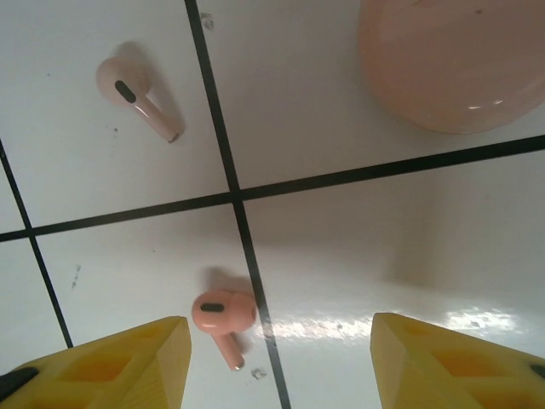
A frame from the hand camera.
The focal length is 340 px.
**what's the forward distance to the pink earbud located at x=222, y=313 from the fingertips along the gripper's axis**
0.8 in

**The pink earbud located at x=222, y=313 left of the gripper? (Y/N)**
Y

